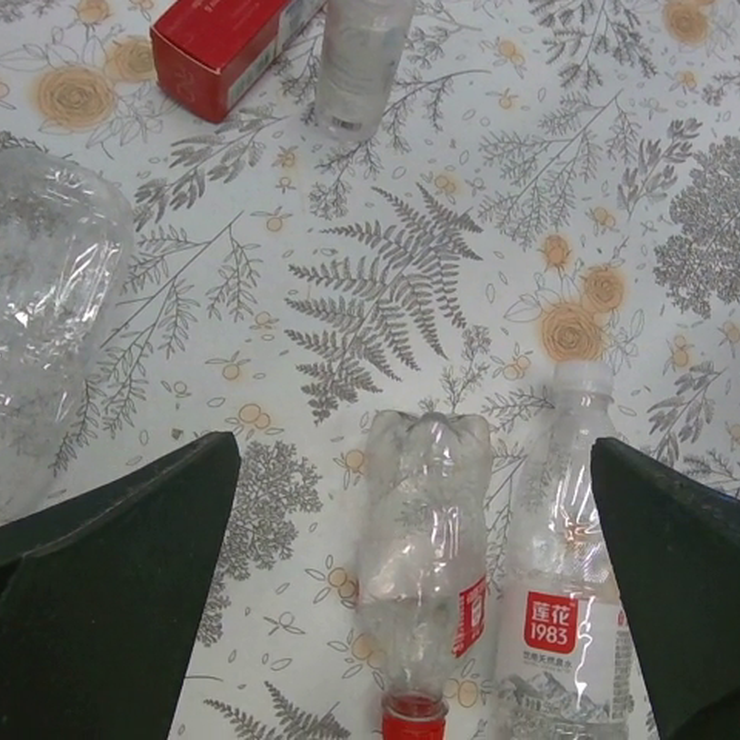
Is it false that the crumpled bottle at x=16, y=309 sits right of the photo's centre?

yes

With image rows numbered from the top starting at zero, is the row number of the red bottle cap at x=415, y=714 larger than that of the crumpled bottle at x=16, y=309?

yes

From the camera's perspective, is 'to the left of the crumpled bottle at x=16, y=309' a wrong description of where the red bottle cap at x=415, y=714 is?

yes

